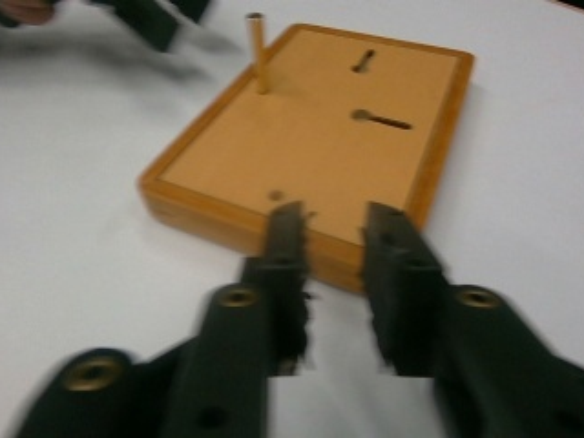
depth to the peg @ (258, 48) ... 20 centimeters
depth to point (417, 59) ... 23 centimeters
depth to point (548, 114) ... 23 centimeters
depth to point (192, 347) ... 6 centimeters
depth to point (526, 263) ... 16 centimeters
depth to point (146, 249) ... 18 centimeters
